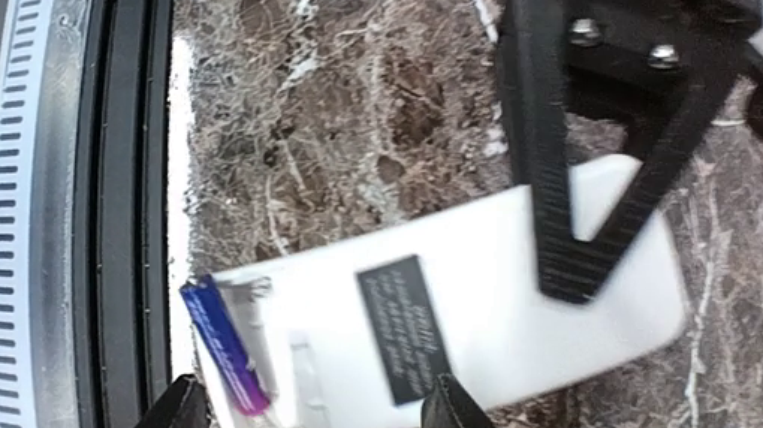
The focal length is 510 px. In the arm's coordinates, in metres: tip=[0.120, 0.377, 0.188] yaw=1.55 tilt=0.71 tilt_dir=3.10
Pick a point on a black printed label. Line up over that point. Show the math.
Black printed label: pixel (404, 322)
Going straight down, the gripper lands at: (315, 373)
Offset right in the image ≈ 0.023 m
Offset up in the image ≈ 0.013 m
Image right, in the arm's axes = (cos(yaw), sin(yaw)) = (cos(1.55), sin(1.55)) = (0.021, 1.000)
Image up, in the arm's axes = (-sin(yaw), cos(yaw)) = (-1.000, 0.021)
Move = offset right · image right + offset up · image up = 0.023 · (0.021, 1.000) + 0.013 · (-1.000, 0.021) = (-0.013, 0.023) m
Goal = tip + move = (0.120, 0.377) + (-0.013, 0.023) = (0.107, 0.400) m
Distance to move = √((-0.013)² + 0.023²) = 0.026 m
Lined up before moving (within 0.02 m)? 0.026 ≥ 0.02, so no
